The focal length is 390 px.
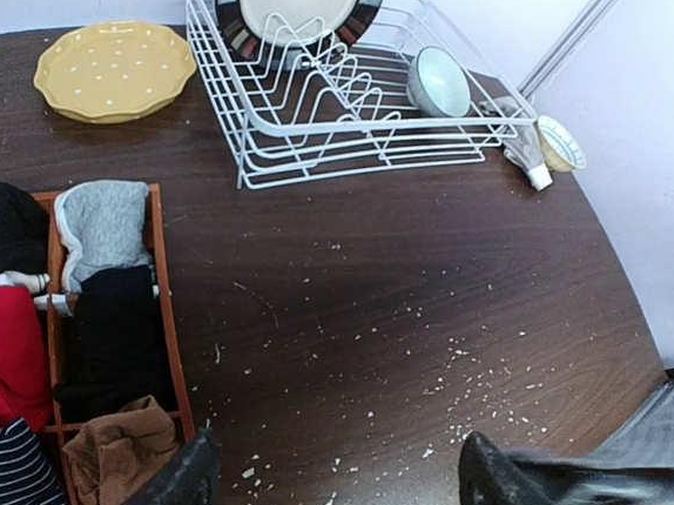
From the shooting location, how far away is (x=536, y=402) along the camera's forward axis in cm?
38.5

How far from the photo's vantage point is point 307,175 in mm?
420

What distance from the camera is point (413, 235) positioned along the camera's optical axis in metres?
0.436

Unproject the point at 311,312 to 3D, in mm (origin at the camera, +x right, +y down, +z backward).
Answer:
(-22, 53, -345)

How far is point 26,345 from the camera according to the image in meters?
0.189

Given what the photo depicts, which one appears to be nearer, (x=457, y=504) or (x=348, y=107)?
(x=457, y=504)

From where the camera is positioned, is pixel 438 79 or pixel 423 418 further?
pixel 438 79

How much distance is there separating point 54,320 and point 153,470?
0.118 meters

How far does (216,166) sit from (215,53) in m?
0.185

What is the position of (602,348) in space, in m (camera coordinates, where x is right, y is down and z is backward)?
(0.387, 0.139, -0.474)

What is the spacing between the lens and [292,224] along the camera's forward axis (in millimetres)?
384

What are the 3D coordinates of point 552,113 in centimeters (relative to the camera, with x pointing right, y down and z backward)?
(50.1, -32.3, -78.7)

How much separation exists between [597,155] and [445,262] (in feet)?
1.823

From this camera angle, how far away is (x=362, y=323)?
359 mm

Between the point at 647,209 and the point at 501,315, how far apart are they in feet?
1.600

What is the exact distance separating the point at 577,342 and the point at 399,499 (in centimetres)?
33.3

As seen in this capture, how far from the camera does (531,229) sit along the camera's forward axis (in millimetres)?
532

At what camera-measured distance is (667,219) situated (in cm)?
57.6

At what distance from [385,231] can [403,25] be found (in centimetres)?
41.9

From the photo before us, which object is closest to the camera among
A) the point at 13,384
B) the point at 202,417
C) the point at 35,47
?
the point at 13,384

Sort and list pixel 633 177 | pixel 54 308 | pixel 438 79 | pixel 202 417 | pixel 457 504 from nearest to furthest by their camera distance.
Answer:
1. pixel 54 308
2. pixel 202 417
3. pixel 457 504
4. pixel 438 79
5. pixel 633 177

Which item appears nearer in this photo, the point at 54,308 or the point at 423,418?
the point at 54,308

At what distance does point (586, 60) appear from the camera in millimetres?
681
